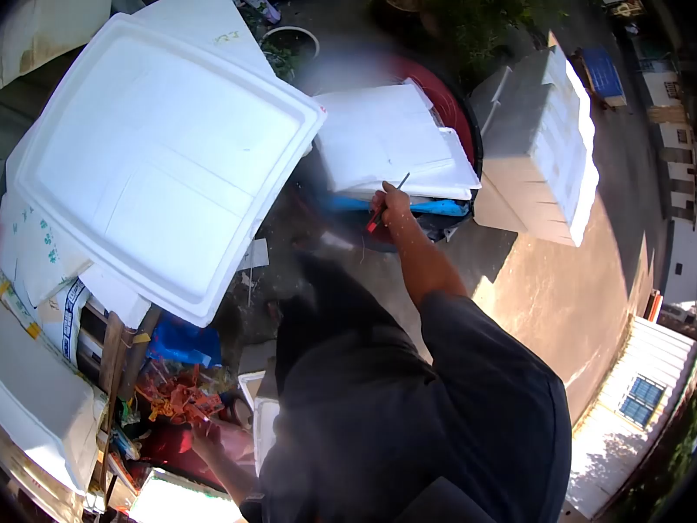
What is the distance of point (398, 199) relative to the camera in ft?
2.008

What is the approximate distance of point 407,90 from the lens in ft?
2.544

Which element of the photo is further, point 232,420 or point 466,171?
point 232,420

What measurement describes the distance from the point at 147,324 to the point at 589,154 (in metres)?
1.795

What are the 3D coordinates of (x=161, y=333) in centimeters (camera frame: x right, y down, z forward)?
(-47.5, 19.0, 54.1)

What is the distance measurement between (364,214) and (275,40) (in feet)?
2.899

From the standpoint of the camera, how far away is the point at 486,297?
1.707 m

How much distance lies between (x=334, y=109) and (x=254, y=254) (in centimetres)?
76.7

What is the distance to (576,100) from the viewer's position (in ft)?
2.719

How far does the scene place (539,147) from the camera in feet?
2.206

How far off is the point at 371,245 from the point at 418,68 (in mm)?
770

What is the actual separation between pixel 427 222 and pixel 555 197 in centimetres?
52.8

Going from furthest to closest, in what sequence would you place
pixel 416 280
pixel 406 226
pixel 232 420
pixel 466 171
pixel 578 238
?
pixel 232 420 → pixel 578 238 → pixel 466 171 → pixel 406 226 → pixel 416 280

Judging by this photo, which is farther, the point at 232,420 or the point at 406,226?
the point at 232,420

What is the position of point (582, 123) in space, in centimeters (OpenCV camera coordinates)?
(121.5, -68.8, 82.7)

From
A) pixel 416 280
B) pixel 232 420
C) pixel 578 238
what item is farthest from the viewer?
pixel 232 420

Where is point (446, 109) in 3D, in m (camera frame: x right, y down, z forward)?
(0.380, -0.580, 0.855)

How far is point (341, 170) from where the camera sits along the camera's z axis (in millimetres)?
709

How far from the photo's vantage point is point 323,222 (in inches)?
30.82

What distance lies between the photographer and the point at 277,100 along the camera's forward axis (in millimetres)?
394

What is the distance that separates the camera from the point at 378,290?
1292 mm

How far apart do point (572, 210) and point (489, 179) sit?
0.403m
